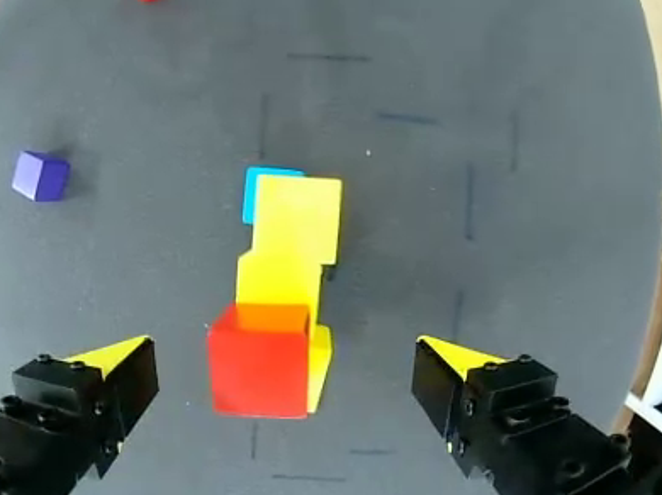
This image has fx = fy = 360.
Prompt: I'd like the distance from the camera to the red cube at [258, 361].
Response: 9.9 cm

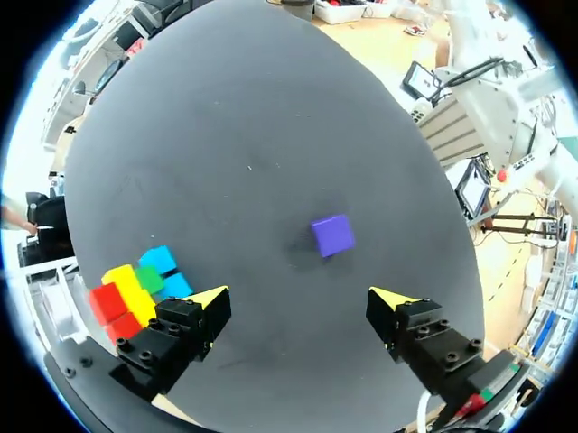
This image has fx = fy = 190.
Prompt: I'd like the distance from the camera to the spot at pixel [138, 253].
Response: 19.2 cm

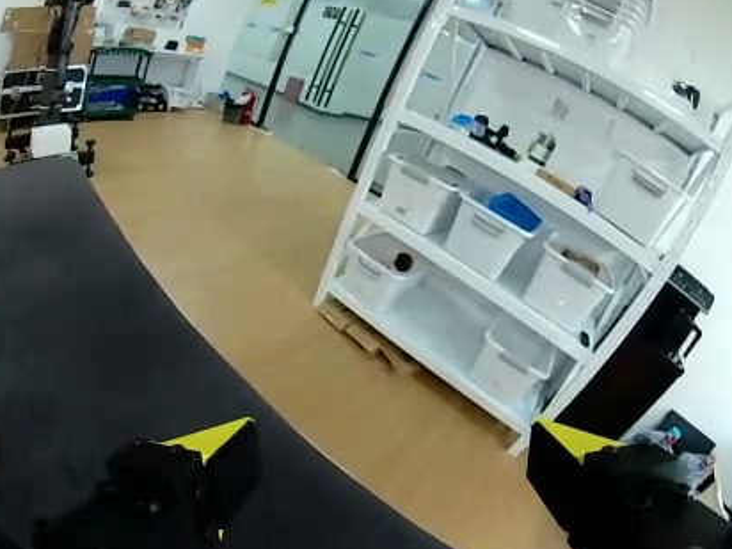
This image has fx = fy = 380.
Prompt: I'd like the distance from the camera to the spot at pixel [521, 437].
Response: 132.9 cm

